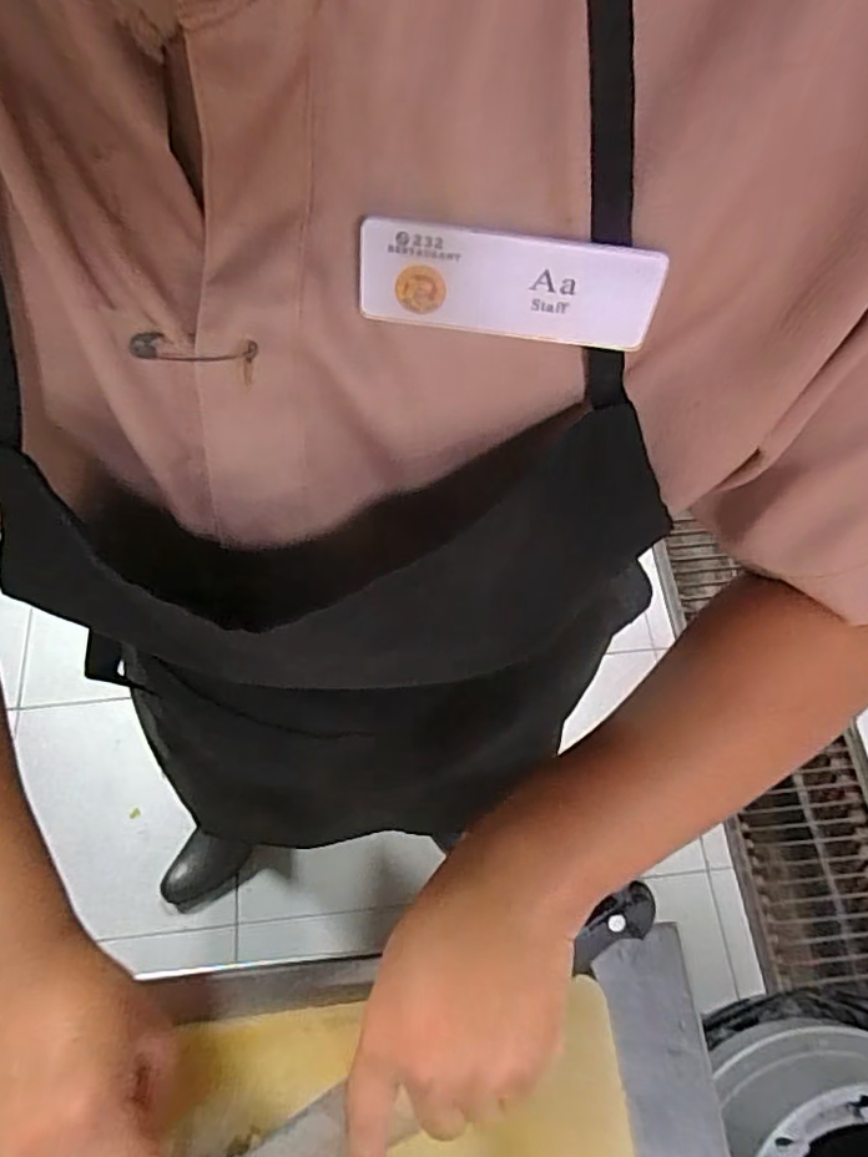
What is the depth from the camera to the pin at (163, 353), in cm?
19.5
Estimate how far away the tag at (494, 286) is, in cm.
17.8
